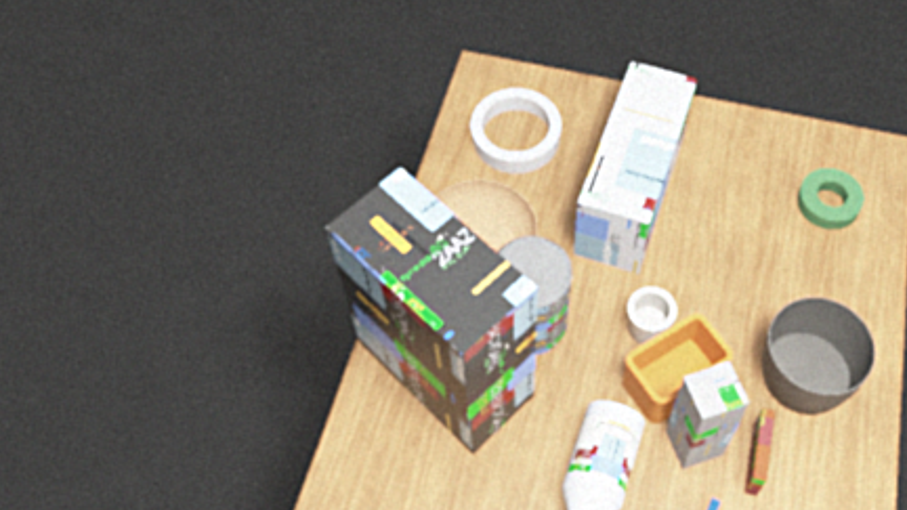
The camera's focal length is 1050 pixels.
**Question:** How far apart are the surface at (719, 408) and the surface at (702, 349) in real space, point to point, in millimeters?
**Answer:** 161 millimetres

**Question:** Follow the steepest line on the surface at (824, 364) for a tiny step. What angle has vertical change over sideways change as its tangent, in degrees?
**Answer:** 0°

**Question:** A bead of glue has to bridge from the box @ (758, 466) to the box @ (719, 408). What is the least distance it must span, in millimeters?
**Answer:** 23 millimetres

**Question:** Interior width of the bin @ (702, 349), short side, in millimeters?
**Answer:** 47 millimetres

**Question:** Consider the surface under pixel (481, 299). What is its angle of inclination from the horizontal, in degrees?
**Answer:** 0°

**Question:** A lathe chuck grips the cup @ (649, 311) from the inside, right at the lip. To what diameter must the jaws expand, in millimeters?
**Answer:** 35 millimetres

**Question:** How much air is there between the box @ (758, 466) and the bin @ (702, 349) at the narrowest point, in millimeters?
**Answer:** 48 millimetres

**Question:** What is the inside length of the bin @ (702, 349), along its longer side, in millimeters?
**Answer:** 79 millimetres

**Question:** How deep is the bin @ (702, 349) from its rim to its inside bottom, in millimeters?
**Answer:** 49 millimetres

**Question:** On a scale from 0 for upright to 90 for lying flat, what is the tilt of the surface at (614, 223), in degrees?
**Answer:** 1°

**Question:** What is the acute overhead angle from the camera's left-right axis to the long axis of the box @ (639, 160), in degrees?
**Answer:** 69°

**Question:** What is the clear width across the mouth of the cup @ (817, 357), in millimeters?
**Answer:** 94 millimetres

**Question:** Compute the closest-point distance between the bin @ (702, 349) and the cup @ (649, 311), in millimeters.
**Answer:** 8 millimetres

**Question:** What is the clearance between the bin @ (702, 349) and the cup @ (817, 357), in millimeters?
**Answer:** 30 millimetres

